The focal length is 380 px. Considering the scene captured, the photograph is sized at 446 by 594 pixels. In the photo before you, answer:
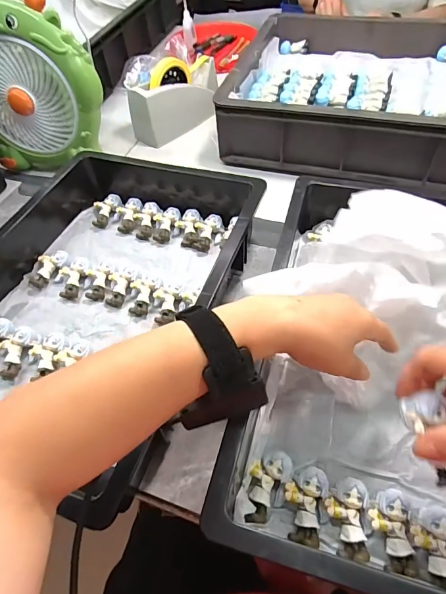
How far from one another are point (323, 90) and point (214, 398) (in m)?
0.63

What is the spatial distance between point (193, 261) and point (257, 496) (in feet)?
1.05

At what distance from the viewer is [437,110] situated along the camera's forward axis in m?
0.62

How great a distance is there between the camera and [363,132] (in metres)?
0.59

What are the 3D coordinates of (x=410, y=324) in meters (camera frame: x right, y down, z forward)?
(0.193, 0.028, 0.385)

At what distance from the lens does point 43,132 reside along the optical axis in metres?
0.67

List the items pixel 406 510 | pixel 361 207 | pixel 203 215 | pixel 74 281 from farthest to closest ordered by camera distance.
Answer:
pixel 203 215 > pixel 74 281 > pixel 361 207 > pixel 406 510

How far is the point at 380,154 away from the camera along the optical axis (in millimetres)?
605

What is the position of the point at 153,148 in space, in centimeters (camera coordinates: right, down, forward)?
(-13.6, -29.0, 73.4)

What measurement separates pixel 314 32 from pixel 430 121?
1.285ft

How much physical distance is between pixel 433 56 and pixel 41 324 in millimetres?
878

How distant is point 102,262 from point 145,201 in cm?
13.4

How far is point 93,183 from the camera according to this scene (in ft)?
2.02

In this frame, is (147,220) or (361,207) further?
(147,220)

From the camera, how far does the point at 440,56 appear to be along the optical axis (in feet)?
2.43

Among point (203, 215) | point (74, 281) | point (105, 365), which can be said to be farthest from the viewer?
point (203, 215)

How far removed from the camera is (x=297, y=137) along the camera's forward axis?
62.6 centimetres

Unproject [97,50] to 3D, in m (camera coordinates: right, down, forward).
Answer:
(-0.269, -0.530, 0.806)

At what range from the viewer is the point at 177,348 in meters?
0.23

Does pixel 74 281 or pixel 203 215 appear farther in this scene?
pixel 203 215

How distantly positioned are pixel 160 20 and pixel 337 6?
0.47 metres

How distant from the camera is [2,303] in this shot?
0.51 meters

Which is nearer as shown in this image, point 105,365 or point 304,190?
point 105,365
